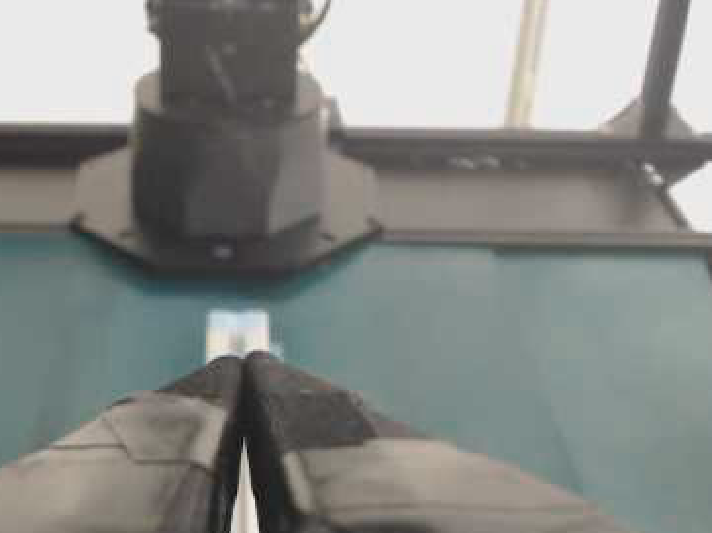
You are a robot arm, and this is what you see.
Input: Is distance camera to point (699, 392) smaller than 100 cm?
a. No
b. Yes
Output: b
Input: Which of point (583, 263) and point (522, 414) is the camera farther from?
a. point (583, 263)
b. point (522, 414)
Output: a
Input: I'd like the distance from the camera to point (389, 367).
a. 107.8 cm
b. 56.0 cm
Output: b
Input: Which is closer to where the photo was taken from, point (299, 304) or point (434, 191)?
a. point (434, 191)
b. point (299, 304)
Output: b
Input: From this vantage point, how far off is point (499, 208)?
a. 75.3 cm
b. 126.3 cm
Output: a
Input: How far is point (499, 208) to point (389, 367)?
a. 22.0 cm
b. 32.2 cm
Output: a
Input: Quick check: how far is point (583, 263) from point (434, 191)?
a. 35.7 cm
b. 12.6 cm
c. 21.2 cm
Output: b
